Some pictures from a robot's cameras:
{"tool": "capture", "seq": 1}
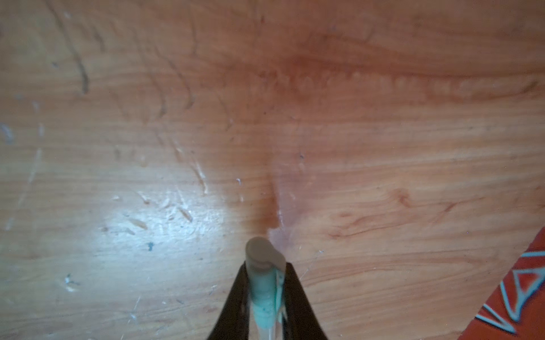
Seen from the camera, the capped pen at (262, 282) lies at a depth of 3.2in.
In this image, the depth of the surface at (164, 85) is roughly 2.8in.
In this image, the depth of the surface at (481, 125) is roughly 4.0in.
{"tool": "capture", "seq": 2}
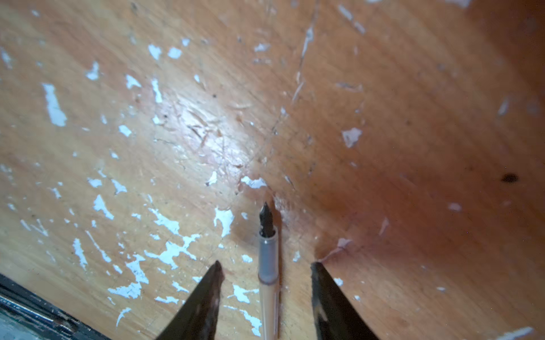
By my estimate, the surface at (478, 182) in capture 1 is 4.7in from the camera.
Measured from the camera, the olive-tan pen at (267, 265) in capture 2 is 3.8in away.
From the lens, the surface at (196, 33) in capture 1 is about 2.6in away.
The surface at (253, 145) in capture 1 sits 3.4in from the camera.
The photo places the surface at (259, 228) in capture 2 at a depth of 3.9in.
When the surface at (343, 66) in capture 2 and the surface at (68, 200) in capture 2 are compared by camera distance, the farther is the surface at (68, 200) in capture 2.
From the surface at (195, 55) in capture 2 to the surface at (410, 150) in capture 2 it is 3.4in.
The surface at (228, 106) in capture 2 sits 3.0in from the camera.
